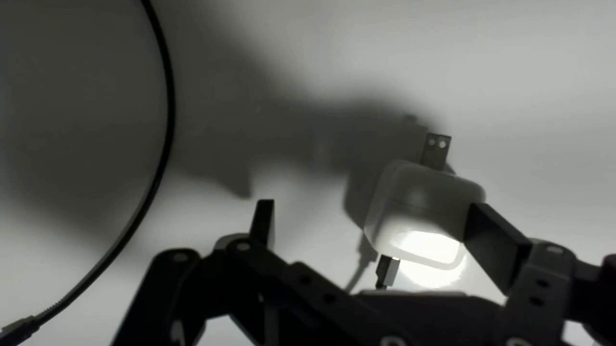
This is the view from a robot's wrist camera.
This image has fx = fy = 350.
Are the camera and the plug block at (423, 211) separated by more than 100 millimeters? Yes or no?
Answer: yes
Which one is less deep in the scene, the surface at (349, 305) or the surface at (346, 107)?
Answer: the surface at (349, 305)
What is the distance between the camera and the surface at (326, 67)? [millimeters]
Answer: approximately 174 millimeters
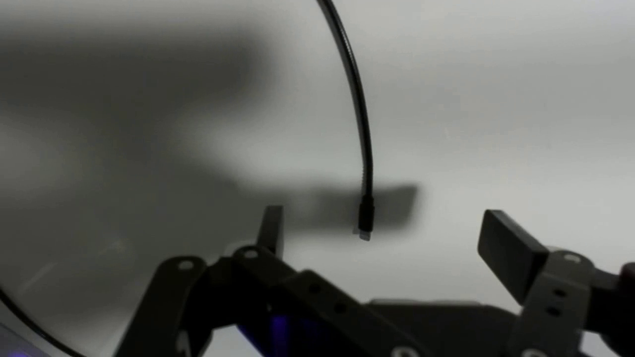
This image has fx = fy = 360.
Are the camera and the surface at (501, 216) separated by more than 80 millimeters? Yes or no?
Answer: yes
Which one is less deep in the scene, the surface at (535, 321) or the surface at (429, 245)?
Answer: the surface at (535, 321)
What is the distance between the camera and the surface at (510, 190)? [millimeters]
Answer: approximately 198 millimeters
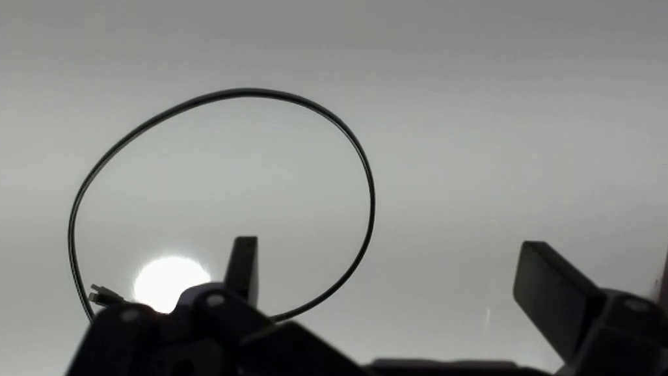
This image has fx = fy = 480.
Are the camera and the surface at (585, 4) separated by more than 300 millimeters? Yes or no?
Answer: yes
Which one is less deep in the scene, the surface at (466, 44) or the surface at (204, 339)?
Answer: the surface at (204, 339)
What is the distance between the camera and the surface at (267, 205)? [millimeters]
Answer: approximately 366 millimeters
